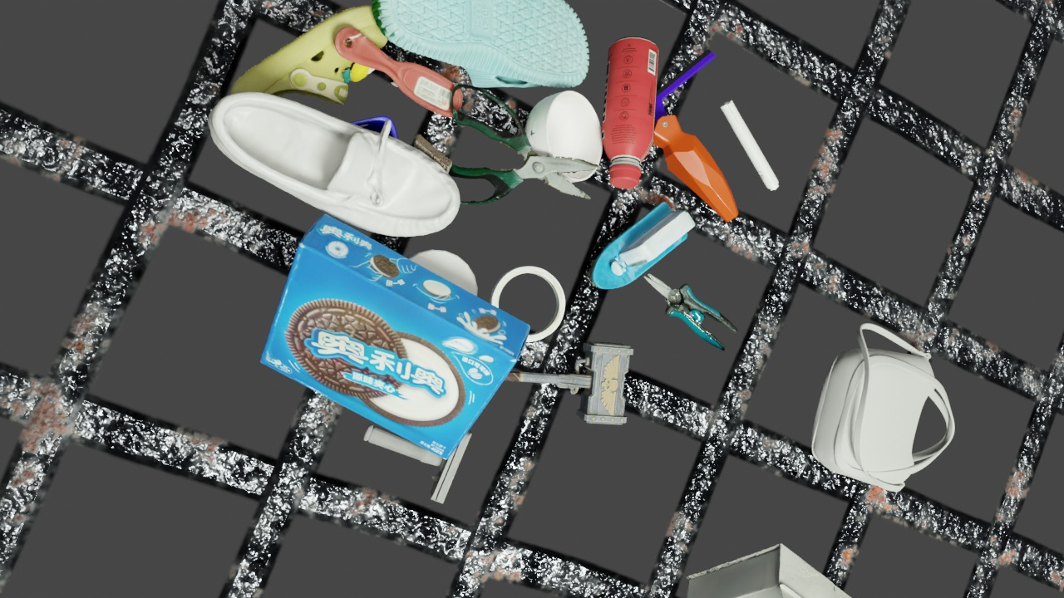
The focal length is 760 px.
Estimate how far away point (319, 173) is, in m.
0.697
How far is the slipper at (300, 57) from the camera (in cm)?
82.2
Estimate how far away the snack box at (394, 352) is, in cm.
79.6
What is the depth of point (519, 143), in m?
0.847
